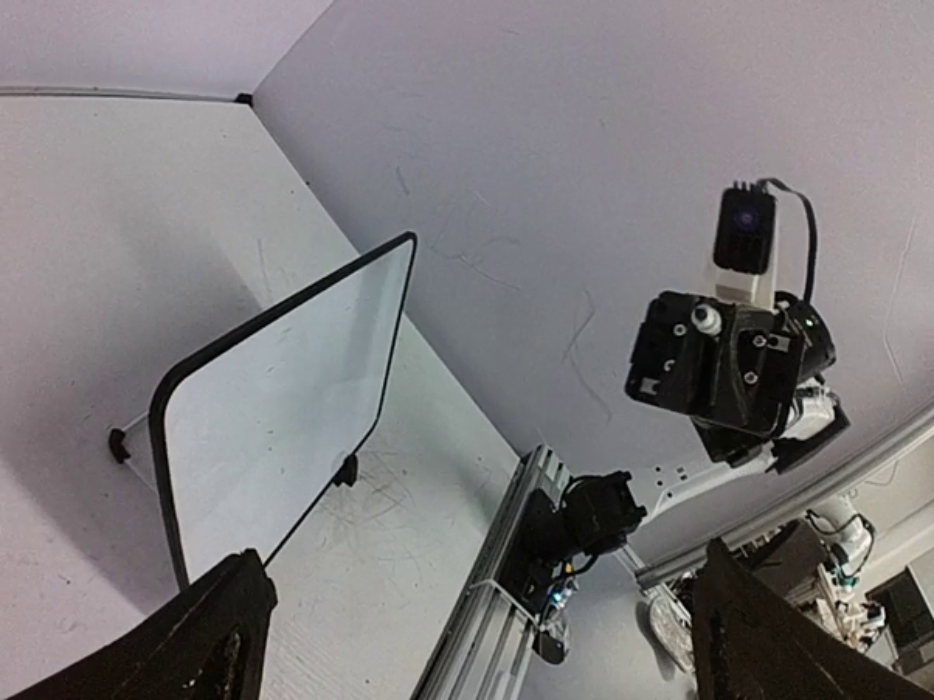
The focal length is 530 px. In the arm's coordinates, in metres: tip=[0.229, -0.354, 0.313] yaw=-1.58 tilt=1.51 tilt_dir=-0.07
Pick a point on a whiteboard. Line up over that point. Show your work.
Whiteboard: at (256, 419)
Spot straight below the gripper: below the picture
Gap right in the picture ~ -0.018 m
Gap up in the picture ~ 0.149 m
Picture right, in the arm's axes = (cos(yaw), sin(yaw)) = (cos(-1.58), sin(-1.58)) = (-0.009, -1.000)
Picture up, in the arm's axes = (-sin(yaw), cos(yaw)) = (1.000, -0.009)
Move = gap right * picture right + gap up * picture up = -0.018 * (-0.009, -1.000) + 0.149 * (1.000, -0.009) = (0.149, 0.017) m
Goal = tip + move = (0.229, -0.354) + (0.149, 0.017) = (0.378, -0.337) m
Distance to move = sqrt(0.149**2 + 0.017**2) = 0.150 m
Lined up before the move (within 0.02 m)? 0.150 >= 0.02, so no
